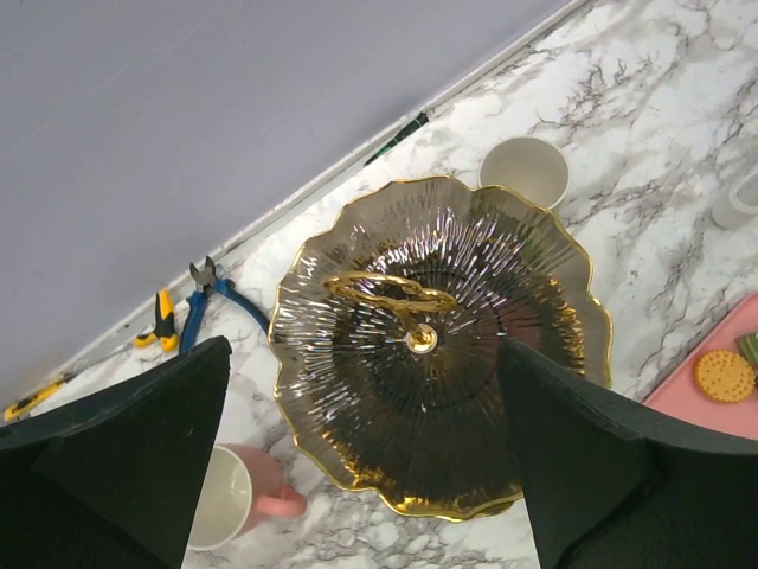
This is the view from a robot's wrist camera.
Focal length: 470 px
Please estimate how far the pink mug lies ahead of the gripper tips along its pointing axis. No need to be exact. 60mm.
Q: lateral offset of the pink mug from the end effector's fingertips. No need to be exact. 139mm to the left.
